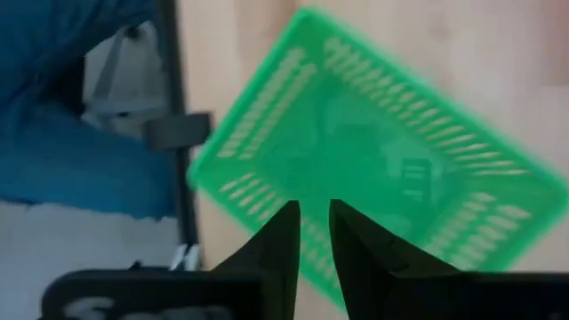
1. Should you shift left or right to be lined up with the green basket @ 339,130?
Right!
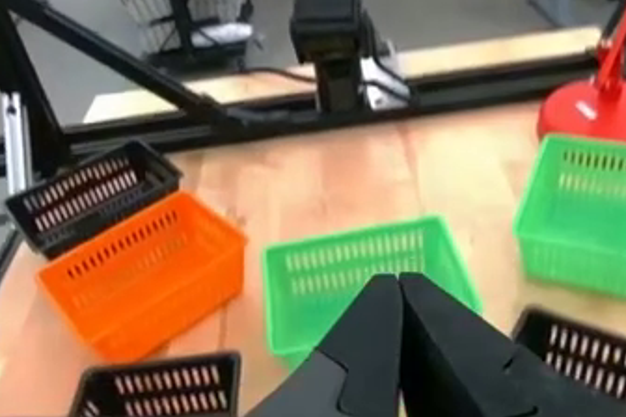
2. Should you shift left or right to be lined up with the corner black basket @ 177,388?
Left!
